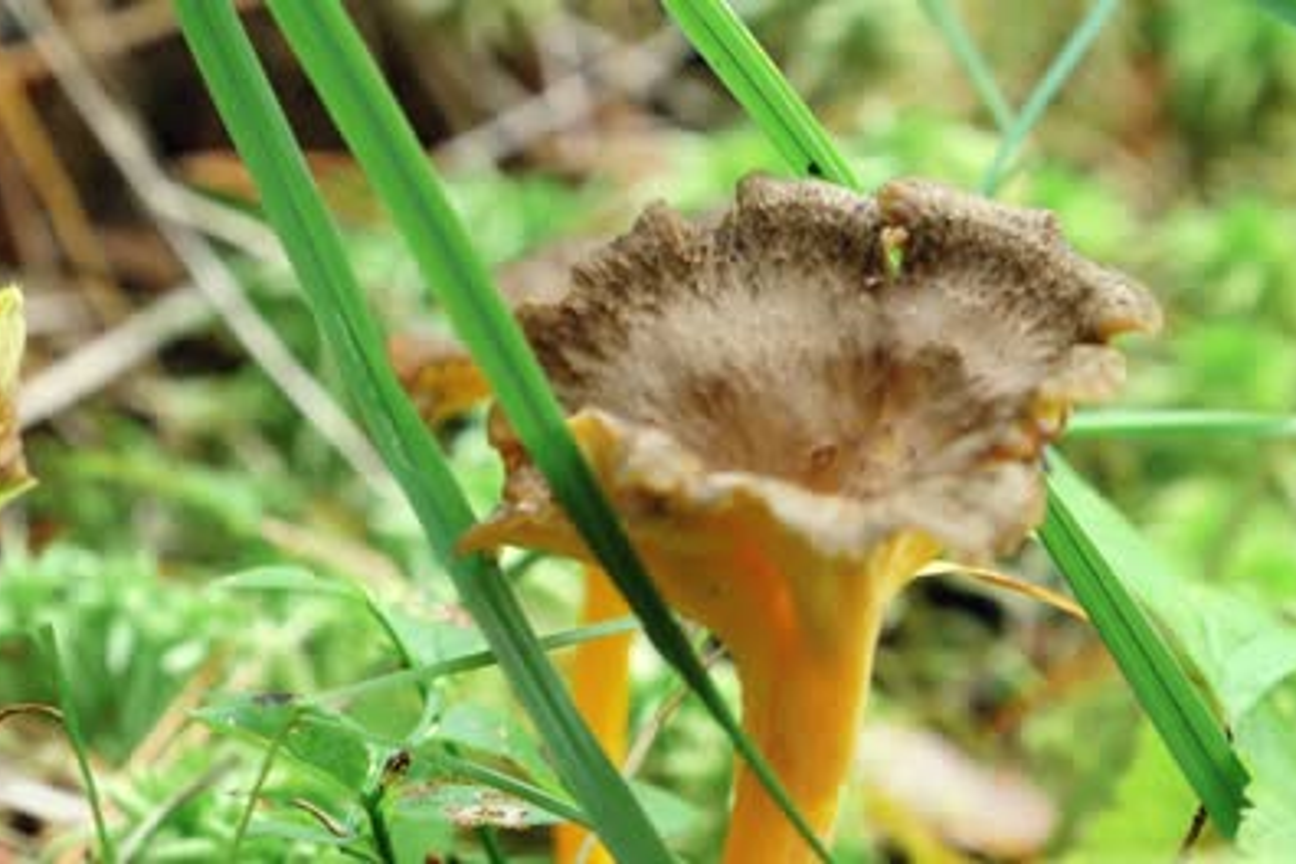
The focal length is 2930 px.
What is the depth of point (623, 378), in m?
0.180
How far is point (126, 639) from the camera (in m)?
0.278
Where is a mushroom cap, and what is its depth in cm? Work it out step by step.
Position in the image: (819, 374)
Edge pixels: (492, 427), (1160, 315)
Size in the image = √((1160 - 492)² + (427 - 315)²) = 677 px
True size ≈ 4.2 cm
Distance = focal length × true size / size in the image = 2930 × 4.2 / 677 = 18.2 cm
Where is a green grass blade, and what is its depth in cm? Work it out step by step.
Position in the image: (1140, 643)
Edge pixels: (1052, 453), (1235, 832)
Size in the image = √((1235 - 1052)² + (832 - 453)²) = 421 px
True size ≈ 2.7 cm
Distance = focal length × true size / size in the image = 2930 × 2.7 / 421 = 18.8 cm
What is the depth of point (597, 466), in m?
0.173
